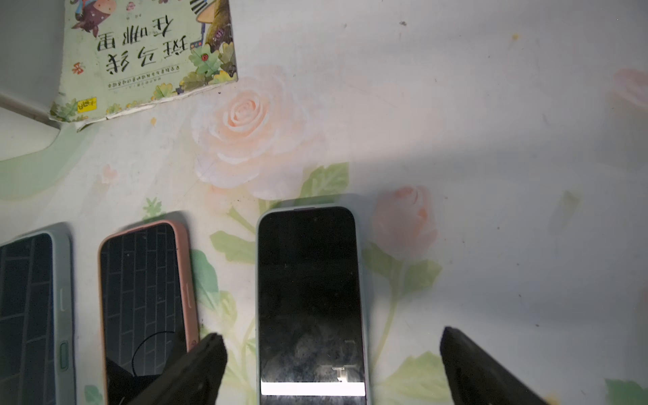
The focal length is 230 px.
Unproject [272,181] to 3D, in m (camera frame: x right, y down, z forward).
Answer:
(-0.043, -0.021, 0.181)

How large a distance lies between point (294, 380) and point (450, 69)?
233 millimetres

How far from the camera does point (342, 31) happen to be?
191mm

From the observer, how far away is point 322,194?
173 millimetres

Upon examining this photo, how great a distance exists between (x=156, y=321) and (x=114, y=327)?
1.38 inches

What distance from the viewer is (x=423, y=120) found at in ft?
0.552

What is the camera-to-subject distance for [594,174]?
14.5 centimetres

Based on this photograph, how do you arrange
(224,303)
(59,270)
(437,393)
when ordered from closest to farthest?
(437,393), (224,303), (59,270)

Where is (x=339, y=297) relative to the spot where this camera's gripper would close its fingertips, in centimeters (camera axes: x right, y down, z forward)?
(0.8, 0.3, 5.5)

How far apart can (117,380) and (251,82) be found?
242mm

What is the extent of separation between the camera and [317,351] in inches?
5.84

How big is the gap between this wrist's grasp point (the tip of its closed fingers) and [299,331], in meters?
0.065

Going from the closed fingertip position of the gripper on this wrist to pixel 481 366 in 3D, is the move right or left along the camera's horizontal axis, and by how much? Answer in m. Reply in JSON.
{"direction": "right", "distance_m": 0.048}

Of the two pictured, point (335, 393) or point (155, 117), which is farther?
point (155, 117)

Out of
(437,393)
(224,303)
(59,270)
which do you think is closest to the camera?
(437,393)

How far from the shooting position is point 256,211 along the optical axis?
0.180m

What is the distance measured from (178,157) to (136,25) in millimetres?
140

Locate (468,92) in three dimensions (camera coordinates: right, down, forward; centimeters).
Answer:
(10.4, -8.0, 16.6)

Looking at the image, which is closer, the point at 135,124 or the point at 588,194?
the point at 588,194

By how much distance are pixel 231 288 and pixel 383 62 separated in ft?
0.665

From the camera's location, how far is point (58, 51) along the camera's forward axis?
0.728 feet

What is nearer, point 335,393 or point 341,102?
point 335,393

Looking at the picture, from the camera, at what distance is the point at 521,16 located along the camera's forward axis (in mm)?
167

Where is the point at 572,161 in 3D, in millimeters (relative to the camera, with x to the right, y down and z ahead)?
(161, -30, 148)

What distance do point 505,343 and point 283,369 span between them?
14.0 centimetres

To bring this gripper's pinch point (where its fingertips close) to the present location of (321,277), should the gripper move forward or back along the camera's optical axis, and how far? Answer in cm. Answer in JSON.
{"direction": "forward", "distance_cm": 6.0}

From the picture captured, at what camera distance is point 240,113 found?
195 millimetres
